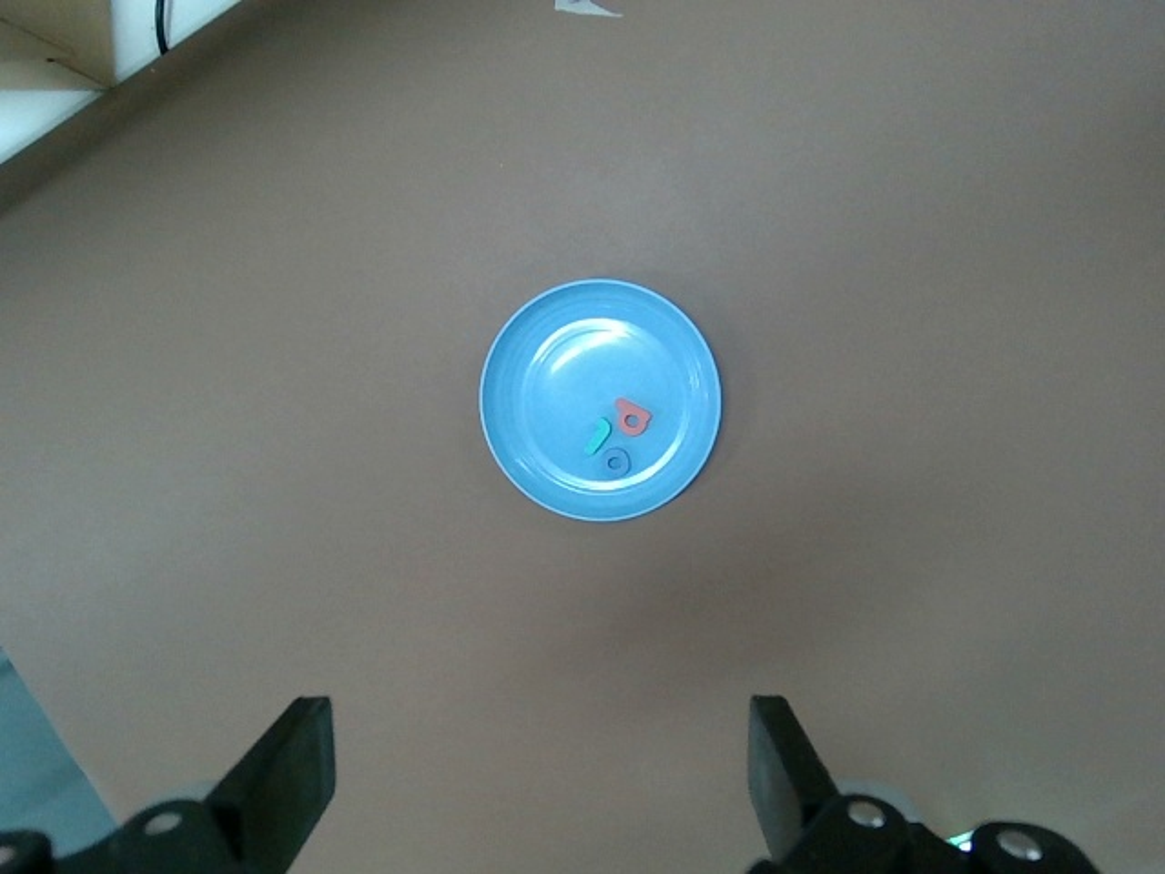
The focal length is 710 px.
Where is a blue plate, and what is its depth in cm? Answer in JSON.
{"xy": [539, 355], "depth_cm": 59.3}
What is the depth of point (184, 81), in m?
0.597
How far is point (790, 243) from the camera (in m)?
0.565
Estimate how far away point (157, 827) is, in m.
0.101
